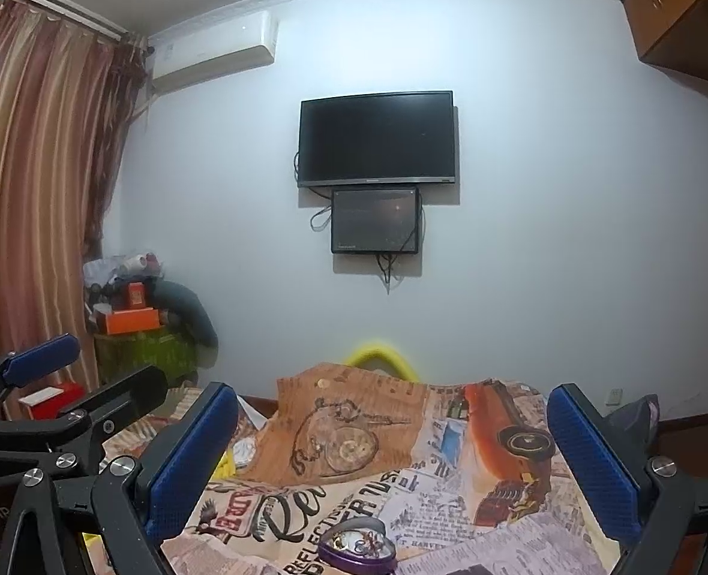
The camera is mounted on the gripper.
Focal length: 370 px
At what distance from the camera does the surface at x=377, y=307 appear?
A: 1.72 meters B: 2.57 meters C: 5.70 meters D: 3.83 meters
A
farther from camera: the surface at x=505, y=402 or the surface at x=151, y=204?
A: the surface at x=151, y=204 B: the surface at x=505, y=402
A
Let me know the depth of the surface at x=468, y=541.
A: 0.05 meters B: 0.42 meters C: 0.11 meters D: 0.21 meters
B
What is the depth value of the surface at x=675, y=406?
A: 1.94 meters B: 1.37 meters
B
I'm wondering how far the surface at x=675, y=406 is from the surface at x=505, y=402.
A: 1.45 meters B: 0.96 meters
A
Report the point-to-point distance between the surface at x=360, y=423 and the surface at x=151, y=204.
A: 1.89 meters B: 1.05 meters
A
Can you tell how far the surface at x=546, y=21 is from the camera?
A: 1.36 meters B: 0.82 meters
A
In this picture, how far from the camera is the surface at x=360, y=423?
A: 0.87 meters B: 0.40 meters C: 0.19 meters
A
